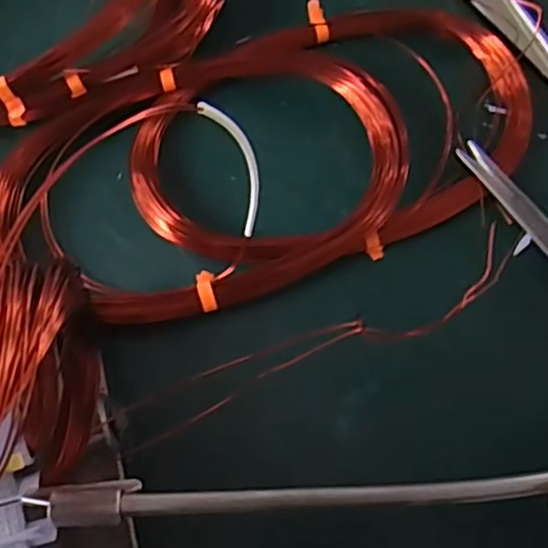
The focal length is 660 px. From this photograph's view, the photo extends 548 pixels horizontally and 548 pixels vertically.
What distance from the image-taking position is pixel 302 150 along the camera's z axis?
1.123 ft

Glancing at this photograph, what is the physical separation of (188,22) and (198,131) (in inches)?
2.33

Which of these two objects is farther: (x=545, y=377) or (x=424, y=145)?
(x=424, y=145)

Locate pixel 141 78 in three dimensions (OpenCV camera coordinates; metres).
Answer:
(-0.070, -0.104, 0.345)

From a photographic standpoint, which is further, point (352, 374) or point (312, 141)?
point (312, 141)

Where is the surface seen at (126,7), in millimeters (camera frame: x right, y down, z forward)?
(-79, -142, 345)

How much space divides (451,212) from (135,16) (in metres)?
0.194

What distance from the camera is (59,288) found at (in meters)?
0.162

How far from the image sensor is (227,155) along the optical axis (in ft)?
1.131

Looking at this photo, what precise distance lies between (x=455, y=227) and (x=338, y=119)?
85 millimetres

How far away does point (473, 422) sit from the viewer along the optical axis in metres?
0.304

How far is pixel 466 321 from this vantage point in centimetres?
30.8

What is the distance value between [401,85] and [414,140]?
3.5 cm

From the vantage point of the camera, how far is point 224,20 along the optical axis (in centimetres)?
36.7

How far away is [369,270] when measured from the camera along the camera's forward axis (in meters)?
0.321

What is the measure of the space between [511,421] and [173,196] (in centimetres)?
19.5

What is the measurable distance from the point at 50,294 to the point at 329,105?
23.0cm

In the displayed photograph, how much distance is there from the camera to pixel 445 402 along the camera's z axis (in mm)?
304

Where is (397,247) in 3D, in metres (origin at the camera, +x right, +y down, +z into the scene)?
(0.060, -0.013, 0.322)

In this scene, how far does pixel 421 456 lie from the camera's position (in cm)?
29.8

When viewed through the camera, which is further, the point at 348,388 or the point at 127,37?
the point at 127,37
